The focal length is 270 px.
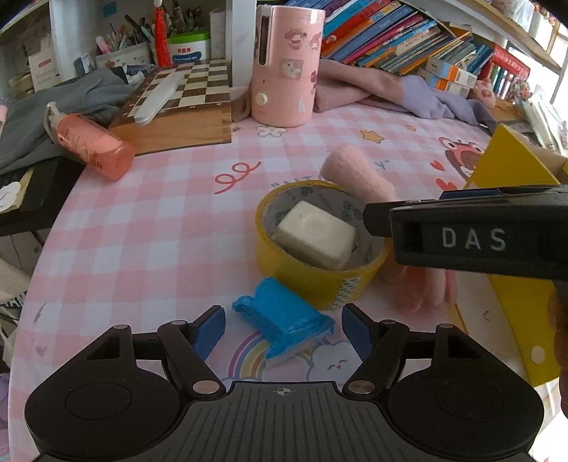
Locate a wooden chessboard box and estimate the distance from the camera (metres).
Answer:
[178,107], 0.251 metres

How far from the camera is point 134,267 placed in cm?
17.9

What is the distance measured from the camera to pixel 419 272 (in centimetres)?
15.8

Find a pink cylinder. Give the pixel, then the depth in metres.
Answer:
(288, 68), 0.256 metres

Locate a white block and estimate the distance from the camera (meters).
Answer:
(316, 235), 0.146 meters

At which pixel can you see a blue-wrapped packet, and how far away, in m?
[280,313], 0.145 m

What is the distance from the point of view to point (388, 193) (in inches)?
5.90

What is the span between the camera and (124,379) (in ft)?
0.184

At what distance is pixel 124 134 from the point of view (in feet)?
0.770

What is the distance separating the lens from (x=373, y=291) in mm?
184

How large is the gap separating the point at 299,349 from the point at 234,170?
18.3cm

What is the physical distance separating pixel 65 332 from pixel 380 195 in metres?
0.240

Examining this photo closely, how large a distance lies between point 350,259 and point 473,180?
173mm

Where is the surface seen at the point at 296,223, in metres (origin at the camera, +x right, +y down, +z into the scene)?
(0.006, -0.012, 0.150)

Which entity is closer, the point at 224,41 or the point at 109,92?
the point at 109,92

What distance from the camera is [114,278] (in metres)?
0.171

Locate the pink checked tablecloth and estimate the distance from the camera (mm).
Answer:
(142, 231), 200 mm

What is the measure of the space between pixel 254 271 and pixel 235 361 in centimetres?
6.6

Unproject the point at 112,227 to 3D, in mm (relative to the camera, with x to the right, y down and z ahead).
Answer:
(-154, -16, 200)

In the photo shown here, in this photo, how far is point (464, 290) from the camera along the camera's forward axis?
0.624 ft

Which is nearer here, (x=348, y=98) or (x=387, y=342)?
(x=387, y=342)

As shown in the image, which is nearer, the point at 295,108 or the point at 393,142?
the point at 295,108

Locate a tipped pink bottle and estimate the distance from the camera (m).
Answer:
(96, 146), 0.205 m
